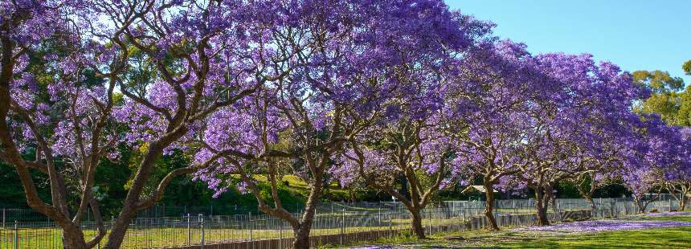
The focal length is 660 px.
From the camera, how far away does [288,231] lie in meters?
19.8

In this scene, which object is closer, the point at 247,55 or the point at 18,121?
the point at 247,55

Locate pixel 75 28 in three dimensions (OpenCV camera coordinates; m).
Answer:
(-4.82, -1.72, 11.83)

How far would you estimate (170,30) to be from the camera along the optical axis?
1183cm

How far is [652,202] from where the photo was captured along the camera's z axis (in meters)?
53.0

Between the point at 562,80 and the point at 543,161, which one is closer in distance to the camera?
the point at 562,80

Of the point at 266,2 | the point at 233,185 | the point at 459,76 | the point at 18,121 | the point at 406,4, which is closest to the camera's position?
the point at 266,2

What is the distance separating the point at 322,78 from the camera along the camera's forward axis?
13.3m

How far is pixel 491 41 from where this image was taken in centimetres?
1811

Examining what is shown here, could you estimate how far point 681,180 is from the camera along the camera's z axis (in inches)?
1700

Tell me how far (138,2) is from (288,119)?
19.3ft

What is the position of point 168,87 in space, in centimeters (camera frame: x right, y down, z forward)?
(-421, -89, 1571)

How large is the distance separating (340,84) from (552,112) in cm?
1196

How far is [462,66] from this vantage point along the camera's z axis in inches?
686

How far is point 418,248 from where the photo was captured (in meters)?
18.2

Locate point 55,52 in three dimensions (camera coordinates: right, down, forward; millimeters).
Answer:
(-5557, -1380, 12695)

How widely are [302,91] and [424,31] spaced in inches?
116

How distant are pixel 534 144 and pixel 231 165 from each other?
12.2 meters

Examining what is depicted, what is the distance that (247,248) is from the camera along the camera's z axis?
17578 millimetres

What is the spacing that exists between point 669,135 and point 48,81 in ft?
81.4

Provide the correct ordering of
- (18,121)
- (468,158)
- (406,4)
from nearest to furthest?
(406,4) < (18,121) < (468,158)

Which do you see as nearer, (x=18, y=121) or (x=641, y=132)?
(x=18, y=121)

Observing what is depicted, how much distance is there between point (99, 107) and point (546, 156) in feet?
57.8
